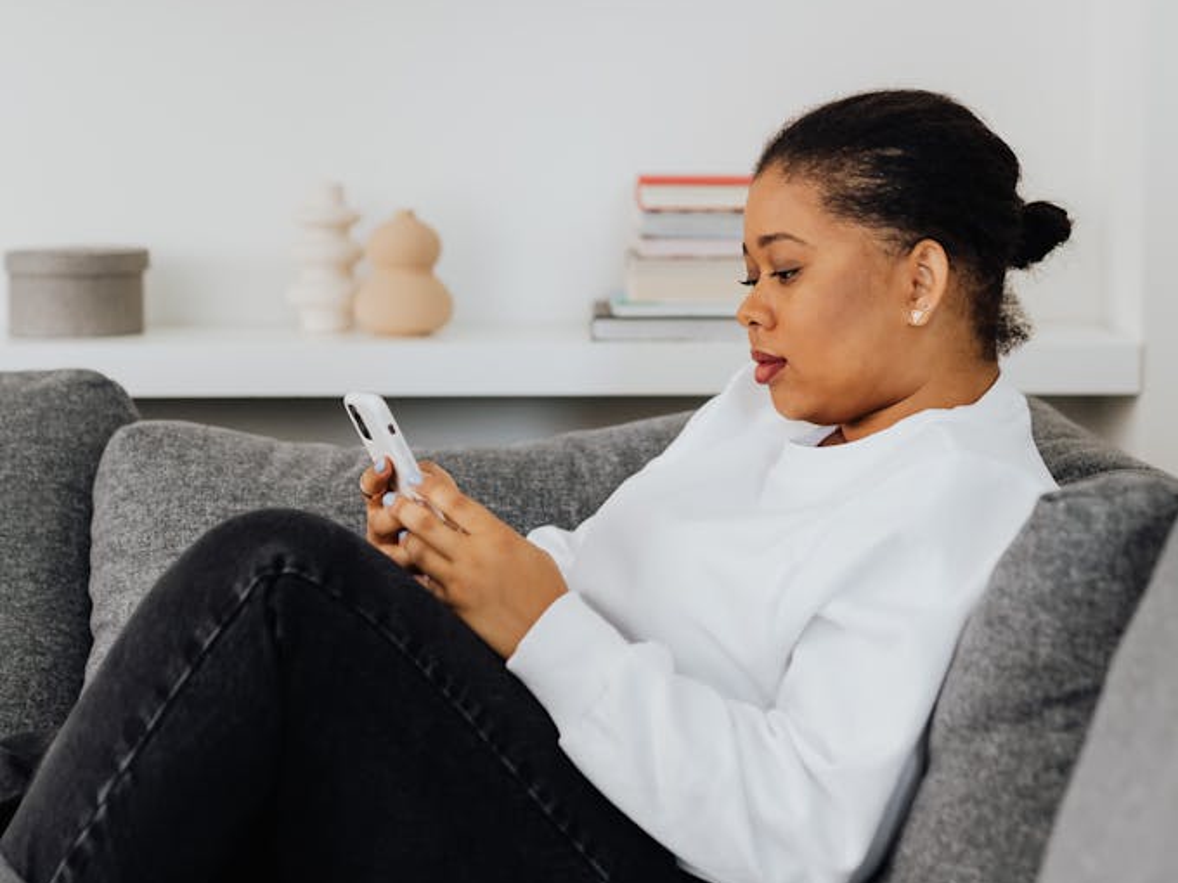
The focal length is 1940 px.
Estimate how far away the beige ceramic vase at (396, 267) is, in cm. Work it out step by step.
Endpoints: (402, 210), (402, 339)
Real size: about 17.2 cm
Size in the image = 339 - 210 = 129 px
Depth = focal length * real size / size in the image = 1940 * 17.2 / 129 = 258.7 cm
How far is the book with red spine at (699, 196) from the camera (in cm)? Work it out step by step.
Endpoints: (635, 193), (747, 193)
Real size: about 15.0 cm
Size in the image = 747 - 635 = 112 px
Depth = focal length * real size / size in the image = 1940 * 15.0 / 112 = 259.8 cm
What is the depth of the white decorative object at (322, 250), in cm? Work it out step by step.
Endpoints: (335, 184), (319, 334)
Real size: about 20.6 cm
Size in the image = sqrt((335 - 319)^2 + (334 - 184)^2) = 151 px
Depth = focal length * real size / size in the image = 1940 * 20.6 / 151 = 264.7 cm
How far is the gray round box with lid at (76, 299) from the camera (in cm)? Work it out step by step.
Endpoints: (6, 296), (145, 292)
Real size: about 18.3 cm
Size in the image = sqrt((145 - 6)^2 + (296 - 292)^2) = 139 px
Depth = focal length * real size / size in the image = 1940 * 18.3 / 139 = 255.4 cm
